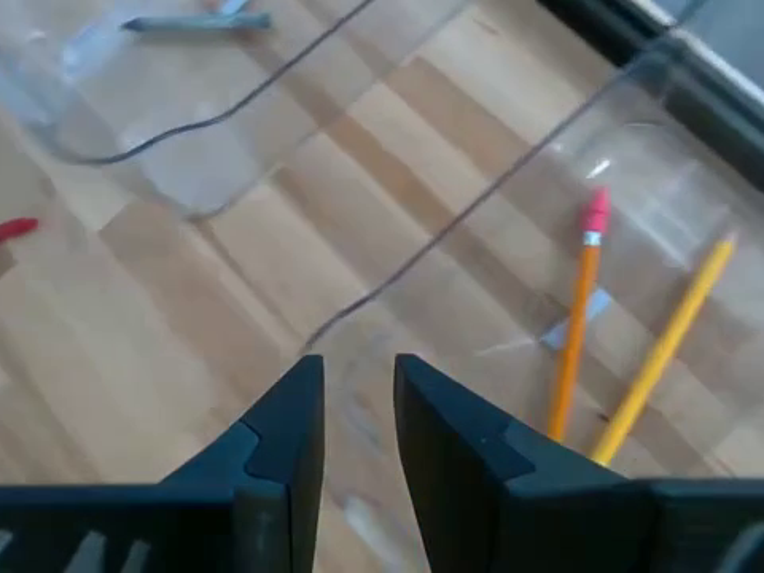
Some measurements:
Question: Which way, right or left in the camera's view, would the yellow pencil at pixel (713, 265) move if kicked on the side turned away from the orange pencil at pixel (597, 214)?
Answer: left

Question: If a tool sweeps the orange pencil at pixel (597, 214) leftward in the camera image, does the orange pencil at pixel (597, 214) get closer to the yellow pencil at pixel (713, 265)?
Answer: no

